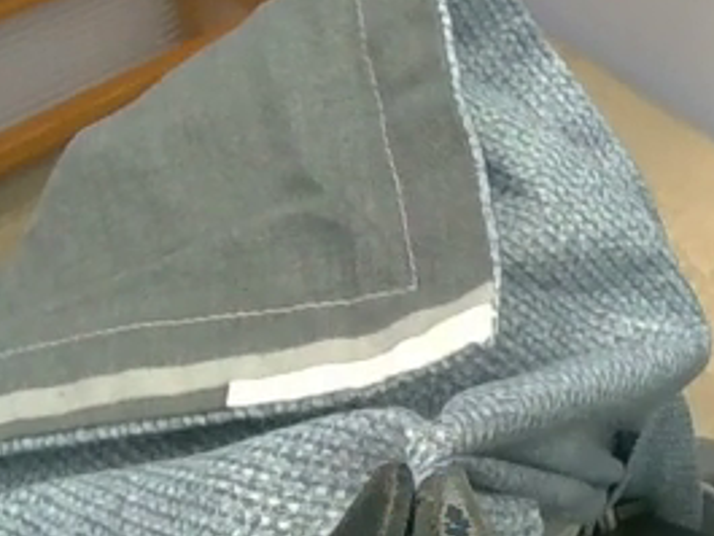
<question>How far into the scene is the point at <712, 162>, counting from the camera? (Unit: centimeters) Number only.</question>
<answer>97.1</answer>
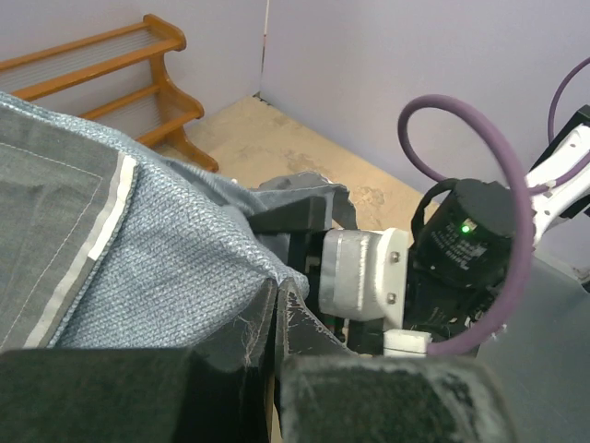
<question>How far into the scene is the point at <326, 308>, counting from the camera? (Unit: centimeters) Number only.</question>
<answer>17.5</answer>
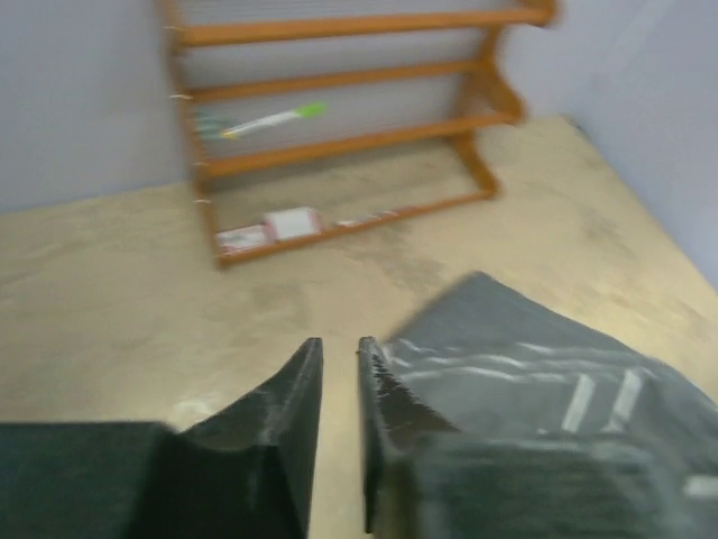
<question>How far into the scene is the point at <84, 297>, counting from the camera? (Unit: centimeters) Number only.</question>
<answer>55.6</answer>
